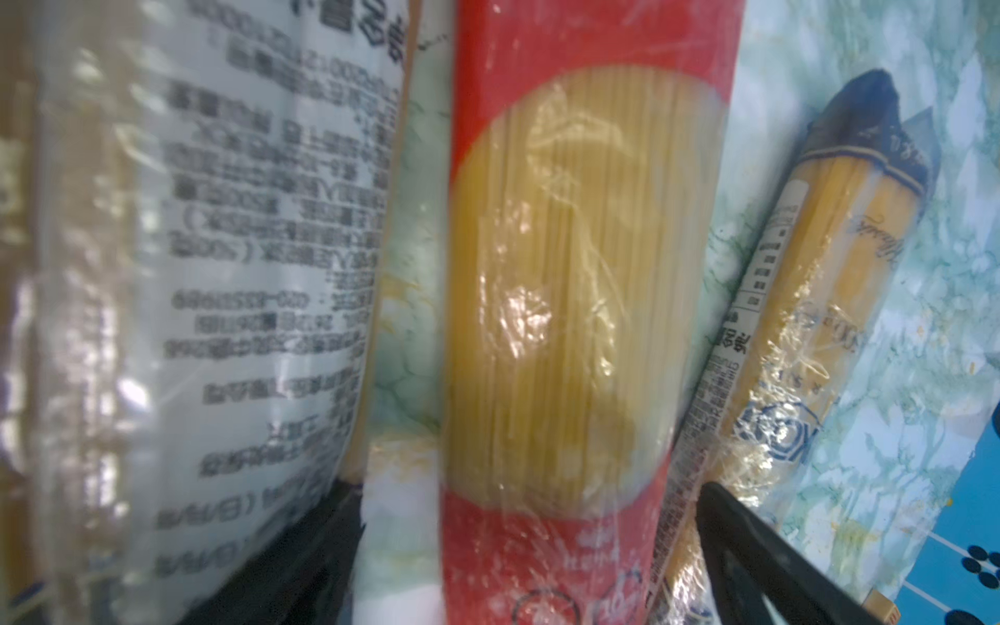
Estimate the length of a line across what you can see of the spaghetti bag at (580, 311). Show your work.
Real size ≈ 7.3 cm
Endpoints: (448, 306), (692, 316)
Size in pixels = sqrt((692 - 448)^2 + (316 - 306)^2) = 244 px
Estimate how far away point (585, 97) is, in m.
0.080
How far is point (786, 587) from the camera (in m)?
0.066
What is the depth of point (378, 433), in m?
0.106
